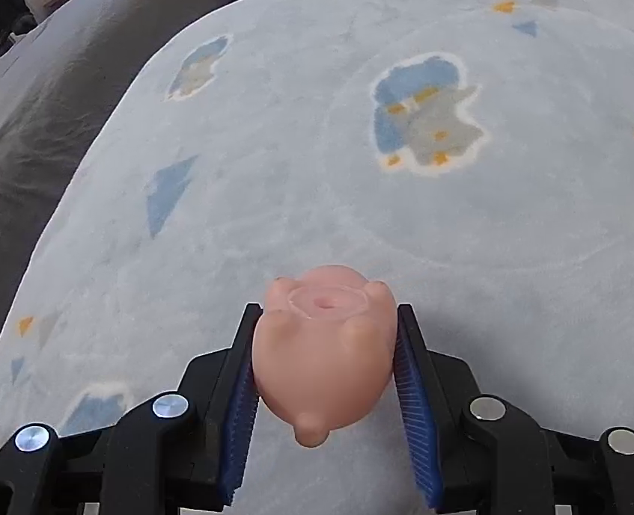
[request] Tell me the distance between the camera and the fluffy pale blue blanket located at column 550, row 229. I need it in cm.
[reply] 14.6 cm
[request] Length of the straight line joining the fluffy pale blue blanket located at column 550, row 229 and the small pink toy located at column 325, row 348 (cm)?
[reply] 10.0 cm
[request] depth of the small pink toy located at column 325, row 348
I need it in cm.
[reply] 9.2 cm
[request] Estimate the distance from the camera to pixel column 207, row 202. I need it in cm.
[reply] 23.1 cm
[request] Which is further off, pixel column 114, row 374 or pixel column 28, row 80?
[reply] pixel column 28, row 80
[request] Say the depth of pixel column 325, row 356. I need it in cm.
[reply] 9.1 cm
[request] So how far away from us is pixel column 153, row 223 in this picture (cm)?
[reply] 24.2 cm
